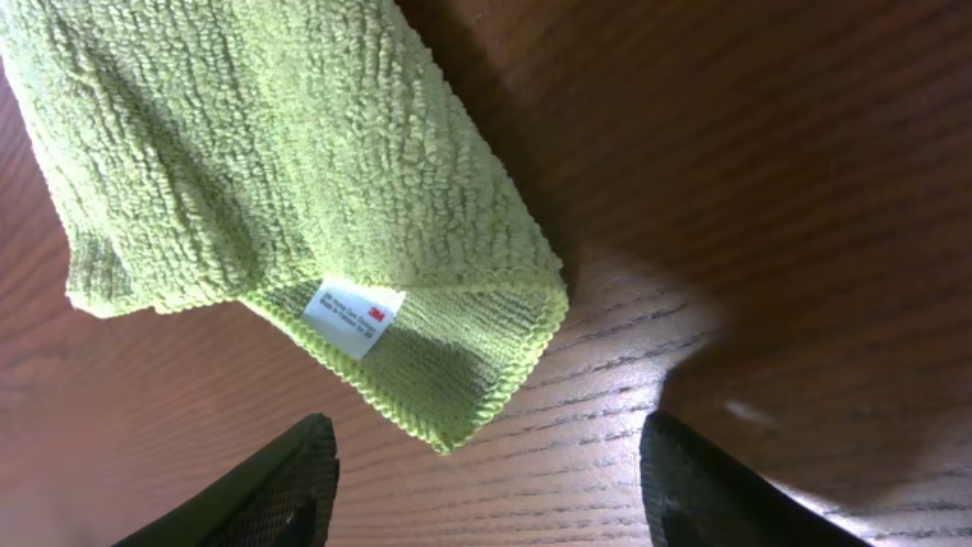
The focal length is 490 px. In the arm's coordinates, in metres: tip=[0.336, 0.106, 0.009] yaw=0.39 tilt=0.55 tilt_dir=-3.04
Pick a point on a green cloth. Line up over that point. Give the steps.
Green cloth: pixel (268, 160)
Where the gripper would land: (526, 404)
Error right in the picture ≈ -0.051 m
Error up in the picture ≈ 0.054 m
Picture right, in the arm's axes = (cos(yaw), sin(yaw)) = (cos(0.39), sin(0.39)) = (0.925, 0.380)
Picture up, in the arm's axes = (-sin(yaw), cos(yaw)) = (-0.380, 0.925)
Move = error right × picture right + error up × picture up = -0.051 × (0.925, 0.380) + 0.054 × (-0.380, 0.925) = (-0.068, 0.031) m
Target = tip + move = (0.336, 0.106) + (-0.068, 0.031) = (0.268, 0.137) m
Distance to move = √((-0.068)² + 0.031²) = 0.075 m
Lined up before moving (within 0.02 m)? 0.075 ≥ 0.02, so no
